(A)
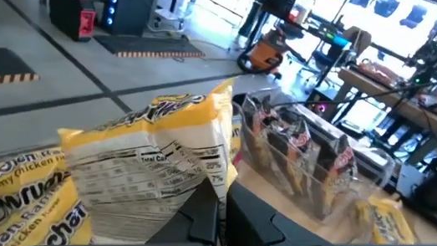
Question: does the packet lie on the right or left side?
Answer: right

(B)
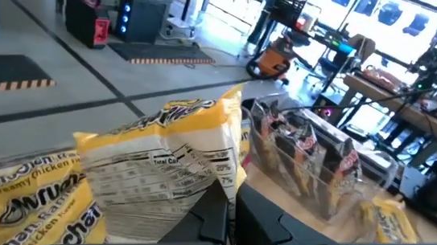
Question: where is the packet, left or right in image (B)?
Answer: right

